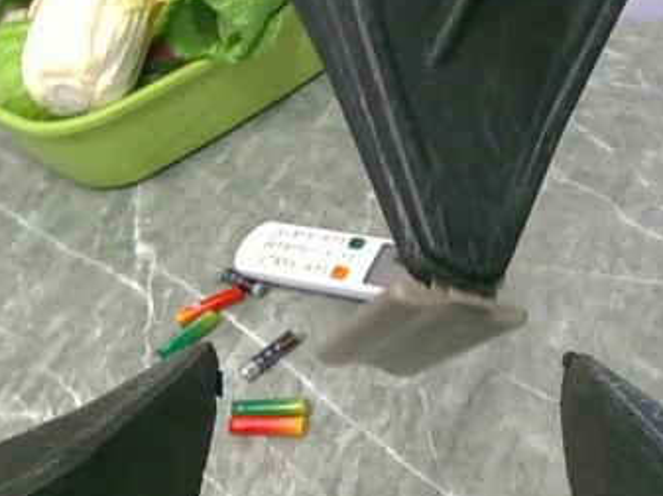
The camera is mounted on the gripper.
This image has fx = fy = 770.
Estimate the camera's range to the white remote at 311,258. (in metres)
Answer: about 0.489 m
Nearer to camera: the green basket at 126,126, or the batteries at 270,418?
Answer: the batteries
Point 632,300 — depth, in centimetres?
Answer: about 43.5 cm
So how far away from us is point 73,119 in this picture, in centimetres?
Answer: about 56.8 cm
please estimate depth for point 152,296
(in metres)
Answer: about 0.531 m
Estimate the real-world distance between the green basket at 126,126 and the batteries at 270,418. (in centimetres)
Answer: about 26.1 cm
